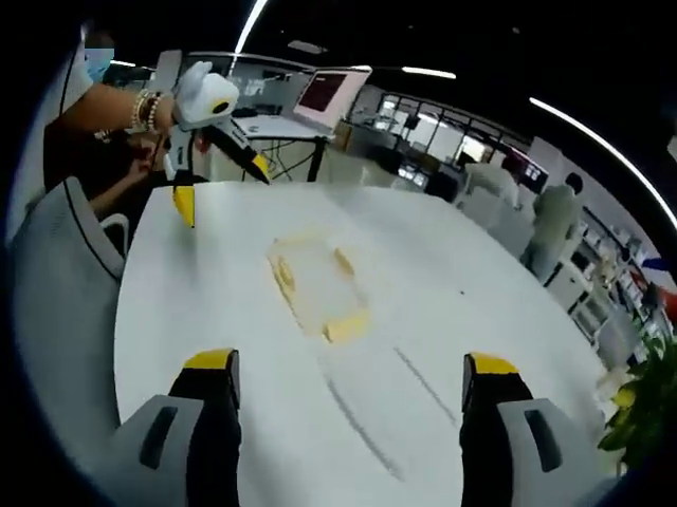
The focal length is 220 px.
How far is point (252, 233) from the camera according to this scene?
1.227 ft

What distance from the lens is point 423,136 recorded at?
4.86 meters

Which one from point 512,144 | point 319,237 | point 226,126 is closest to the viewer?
point 226,126

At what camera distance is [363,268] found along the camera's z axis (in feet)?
1.30

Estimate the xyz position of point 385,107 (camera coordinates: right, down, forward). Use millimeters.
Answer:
(1042, -4031, 4983)

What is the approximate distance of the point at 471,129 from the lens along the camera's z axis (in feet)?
14.00

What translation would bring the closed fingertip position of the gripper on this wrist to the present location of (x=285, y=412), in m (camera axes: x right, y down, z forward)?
(-0.071, 0.097, 0.046)

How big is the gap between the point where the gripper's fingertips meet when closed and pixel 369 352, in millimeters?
151

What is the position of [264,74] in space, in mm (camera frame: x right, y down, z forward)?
(-1964, -4395, 3770)

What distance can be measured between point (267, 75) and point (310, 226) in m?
5.77

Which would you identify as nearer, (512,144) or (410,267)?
(410,267)

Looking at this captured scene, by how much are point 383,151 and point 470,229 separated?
14.538ft

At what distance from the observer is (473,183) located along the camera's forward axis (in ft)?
6.38

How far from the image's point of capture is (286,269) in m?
0.29

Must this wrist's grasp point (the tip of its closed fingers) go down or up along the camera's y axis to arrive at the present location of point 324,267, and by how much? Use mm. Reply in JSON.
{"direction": "up", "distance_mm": 38}

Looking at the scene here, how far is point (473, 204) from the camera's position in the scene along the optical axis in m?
1.19

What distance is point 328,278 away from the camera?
0.35 meters

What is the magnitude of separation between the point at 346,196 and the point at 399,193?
1.016 ft

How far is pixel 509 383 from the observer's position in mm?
63

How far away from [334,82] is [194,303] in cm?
76.8

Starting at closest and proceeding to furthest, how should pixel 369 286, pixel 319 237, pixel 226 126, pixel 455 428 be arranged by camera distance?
pixel 455 428
pixel 226 126
pixel 369 286
pixel 319 237

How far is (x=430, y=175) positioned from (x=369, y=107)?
93.59 inches

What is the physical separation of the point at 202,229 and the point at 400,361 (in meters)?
0.38

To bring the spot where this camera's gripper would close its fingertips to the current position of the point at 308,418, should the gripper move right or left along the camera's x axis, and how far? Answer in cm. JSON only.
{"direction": "left", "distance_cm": 4.9}

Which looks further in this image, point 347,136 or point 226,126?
point 347,136

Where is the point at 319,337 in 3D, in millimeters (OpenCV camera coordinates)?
(-33, 99, 261)

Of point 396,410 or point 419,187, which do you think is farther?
point 419,187
